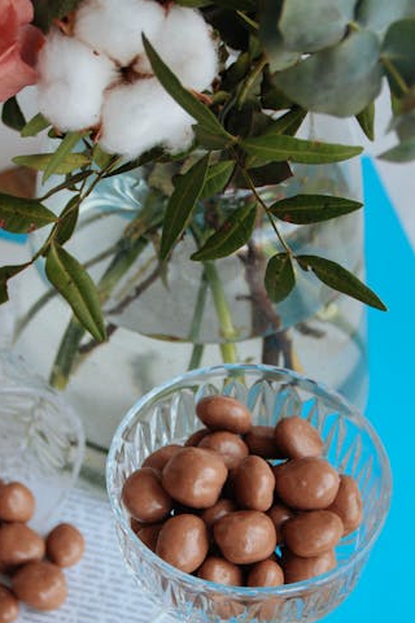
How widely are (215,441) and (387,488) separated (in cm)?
9

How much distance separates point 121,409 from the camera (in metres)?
0.63

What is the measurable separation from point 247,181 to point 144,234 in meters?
0.12

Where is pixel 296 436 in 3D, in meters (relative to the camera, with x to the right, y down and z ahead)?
(0.04, 0.06, 0.51)

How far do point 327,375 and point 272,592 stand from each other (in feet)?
0.72

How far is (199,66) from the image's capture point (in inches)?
14.6

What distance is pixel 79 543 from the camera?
62 cm

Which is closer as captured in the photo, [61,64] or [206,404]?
[61,64]

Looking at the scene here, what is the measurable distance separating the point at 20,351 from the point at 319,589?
10.8 inches

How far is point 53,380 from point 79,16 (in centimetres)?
31

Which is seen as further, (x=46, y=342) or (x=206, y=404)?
(x=46, y=342)

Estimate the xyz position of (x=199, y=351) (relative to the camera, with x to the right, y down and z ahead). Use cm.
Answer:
(0, 2, 59)

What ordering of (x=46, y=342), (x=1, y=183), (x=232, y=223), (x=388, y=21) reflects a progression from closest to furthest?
(x=388, y=21) → (x=232, y=223) → (x=46, y=342) → (x=1, y=183)

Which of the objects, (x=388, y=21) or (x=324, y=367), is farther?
(x=324, y=367)

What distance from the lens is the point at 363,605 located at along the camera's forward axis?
24.5 inches

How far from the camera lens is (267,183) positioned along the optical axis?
45 centimetres

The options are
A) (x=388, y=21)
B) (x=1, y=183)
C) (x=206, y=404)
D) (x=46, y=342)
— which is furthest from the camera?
(x=1, y=183)

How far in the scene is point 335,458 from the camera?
22.7 inches

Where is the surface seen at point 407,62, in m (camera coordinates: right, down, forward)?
(0.06, -0.07, 0.31)

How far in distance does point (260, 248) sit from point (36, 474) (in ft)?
0.73

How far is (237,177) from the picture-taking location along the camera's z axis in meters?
0.48

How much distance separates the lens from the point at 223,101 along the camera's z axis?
0.43 meters

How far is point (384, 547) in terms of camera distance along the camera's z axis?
650 millimetres
